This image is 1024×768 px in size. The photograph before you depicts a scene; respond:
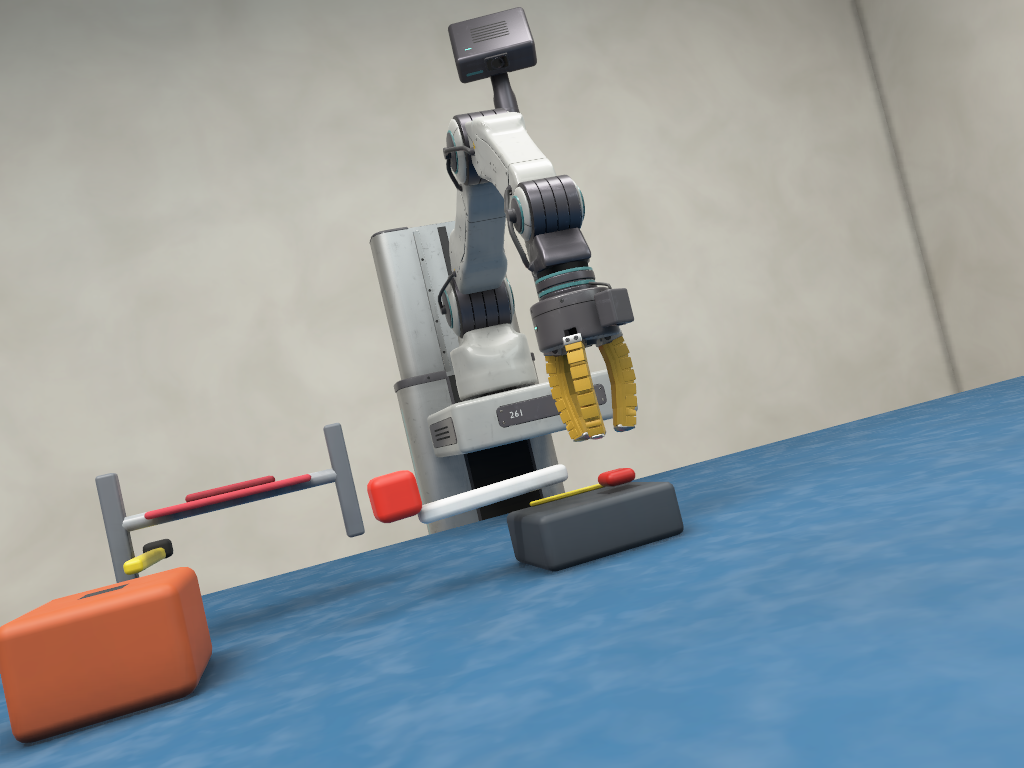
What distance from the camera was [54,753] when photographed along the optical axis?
55.7cm

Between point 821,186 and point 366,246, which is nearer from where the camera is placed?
point 366,246

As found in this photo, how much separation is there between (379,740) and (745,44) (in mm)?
3560

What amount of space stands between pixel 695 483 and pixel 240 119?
231.5cm

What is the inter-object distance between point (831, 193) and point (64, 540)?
3.177 meters

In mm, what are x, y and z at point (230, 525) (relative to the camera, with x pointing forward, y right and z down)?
(2702, -932, 468)

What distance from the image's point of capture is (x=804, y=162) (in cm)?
343.6

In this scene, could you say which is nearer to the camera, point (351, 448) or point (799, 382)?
point (351, 448)

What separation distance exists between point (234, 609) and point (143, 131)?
89.00 inches

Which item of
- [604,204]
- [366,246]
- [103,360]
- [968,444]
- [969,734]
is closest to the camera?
[969,734]

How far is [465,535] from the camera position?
1242 millimetres

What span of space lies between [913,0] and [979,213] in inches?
35.83

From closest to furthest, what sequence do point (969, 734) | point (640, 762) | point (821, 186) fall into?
point (969, 734) < point (640, 762) < point (821, 186)

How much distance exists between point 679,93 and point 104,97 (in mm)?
2142

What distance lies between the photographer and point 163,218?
275.5 cm

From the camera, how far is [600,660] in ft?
1.567

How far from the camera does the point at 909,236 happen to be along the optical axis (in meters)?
3.532

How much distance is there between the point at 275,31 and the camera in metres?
2.923

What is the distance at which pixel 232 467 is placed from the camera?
2.723 metres

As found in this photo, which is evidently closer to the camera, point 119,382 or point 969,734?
point 969,734

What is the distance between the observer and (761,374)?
10.736ft

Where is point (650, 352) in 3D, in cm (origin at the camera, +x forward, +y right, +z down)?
(315.9, 53.6, -12.2)

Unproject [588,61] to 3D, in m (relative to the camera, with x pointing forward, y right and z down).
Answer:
(3.229, 0.303, -1.276)
